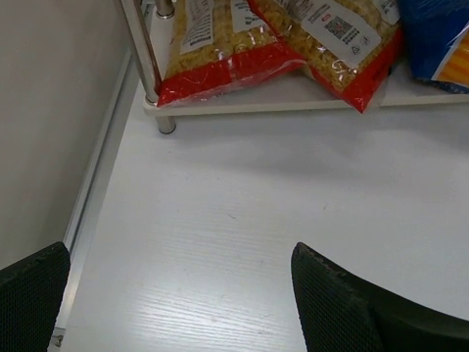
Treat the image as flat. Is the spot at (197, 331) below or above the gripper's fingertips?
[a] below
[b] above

[a]

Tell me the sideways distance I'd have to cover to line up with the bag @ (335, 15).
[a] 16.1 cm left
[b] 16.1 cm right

[b]

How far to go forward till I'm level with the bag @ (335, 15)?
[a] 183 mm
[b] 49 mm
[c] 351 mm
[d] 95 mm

[c]

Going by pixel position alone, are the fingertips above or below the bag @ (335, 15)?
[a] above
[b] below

[b]

